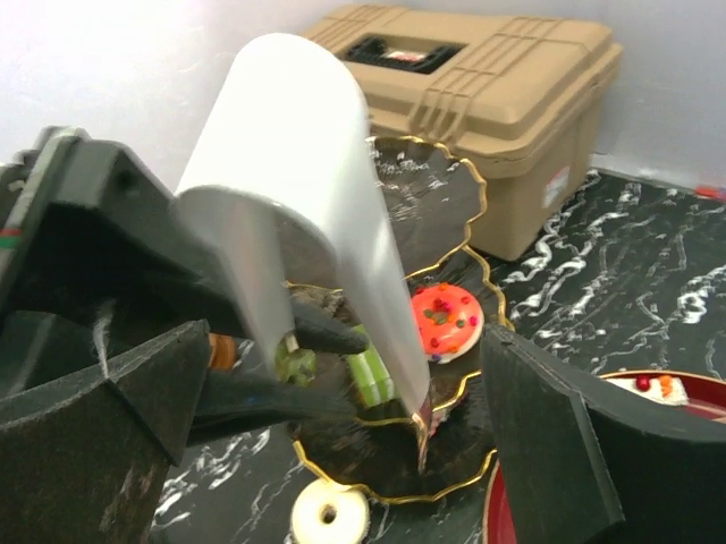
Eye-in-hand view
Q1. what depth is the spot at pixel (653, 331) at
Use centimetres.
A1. roughly 50.6cm

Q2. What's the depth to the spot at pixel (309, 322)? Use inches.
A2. roughly 7.2in

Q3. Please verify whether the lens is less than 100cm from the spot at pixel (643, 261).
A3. yes

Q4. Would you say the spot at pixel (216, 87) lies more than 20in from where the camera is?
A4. yes

